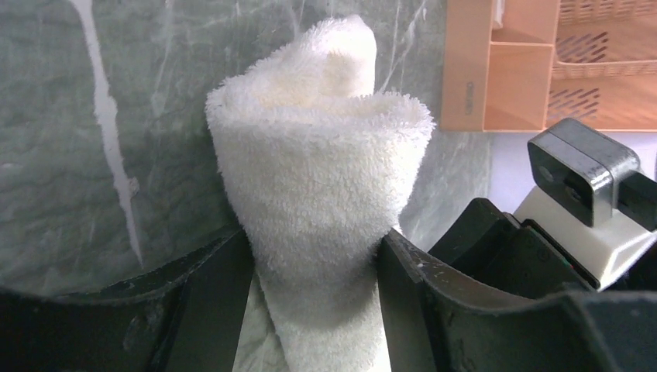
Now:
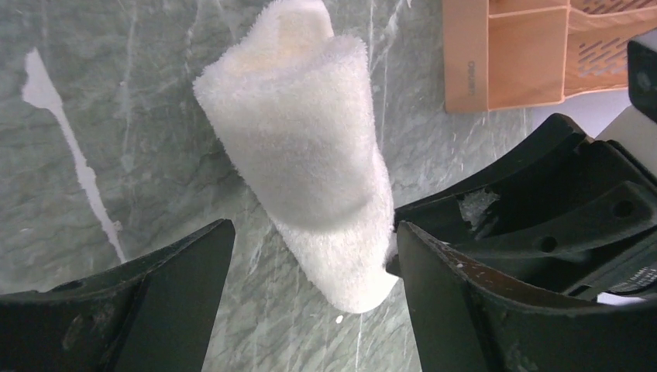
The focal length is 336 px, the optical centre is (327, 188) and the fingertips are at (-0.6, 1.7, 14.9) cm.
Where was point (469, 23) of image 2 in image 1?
[471, 45]
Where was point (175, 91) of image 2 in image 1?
[222, 32]
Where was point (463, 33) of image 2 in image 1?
[465, 55]
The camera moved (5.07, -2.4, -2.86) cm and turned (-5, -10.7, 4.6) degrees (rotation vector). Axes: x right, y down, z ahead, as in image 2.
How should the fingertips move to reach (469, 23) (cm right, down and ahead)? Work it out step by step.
Match in image 1: (471, 45)
Lens distortion: small
Without the rotation = (471, 45) rotated by (5, 10.7, -4.6) degrees = (546, -25)
Disparity in x = 546 - 469 = 77 px
Pixels from centre = 546 - 327 = 219 px
Depth = (focal length * move right - pixels from centre * move ahead) / disparity = (336 * 5.07 - 219 * (-2.86)) / 77 = (1703.52 - (-626.34)) / 77 = 2329.86 / 77 = 30.3 cm
Right of the camera ~ 13.0 cm
Down from the camera ~ -15.0 cm
From the fingertips = (right, down, depth) - fingertips = (13.0, -15.0, 30.3) - (-0.6, 1.7, 14.9) = (13.6, -16.7, 15.4) cm
Would closing now pinch that exact spot? no
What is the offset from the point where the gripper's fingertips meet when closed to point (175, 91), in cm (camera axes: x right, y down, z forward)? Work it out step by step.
Match in image 1: (222, 32)
Lens distortion: small
Without the rotation = (222, 32) rotated by (5, 10.7, -4.6) degrees = (272, 9)
Disparity in x = 272 - 175 = 97 px
Pixels from centre = 272 - 327 = -55 px
Depth = (focal length * move right - pixels from centre * move ahead) / disparity = (336 * 5.07 - (-55) * (-2.86)) / 97 = (1703.52 - 157.3) / 97 = 1546.22 / 97 = 15.9 cm
Right of the camera = (x - centre x) * depth / focal length = (175 - 327) * 15.9 / 336 = -7.2 cm
Down from the camera = (y - centre y) * depth / focal length = (91 - 188) * 15.9 / 336 = -4.6 cm
From the fingertips = (right, down, depth) - fingertips = (-7.2, -4.6, 15.9) - (-0.6, 1.7, 14.9) = (-6.6, -6.3, 1.0) cm
Would closing now pinch that exact spot? no
